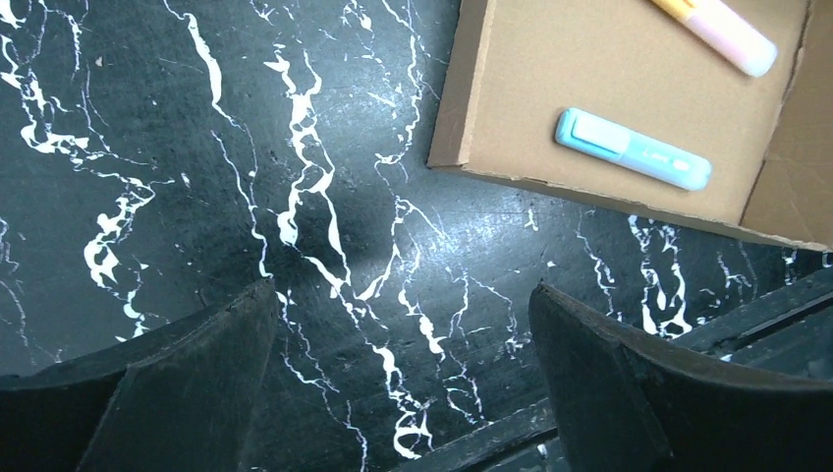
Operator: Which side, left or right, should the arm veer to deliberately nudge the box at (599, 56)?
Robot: Right.
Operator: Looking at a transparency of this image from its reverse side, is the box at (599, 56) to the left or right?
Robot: Left.
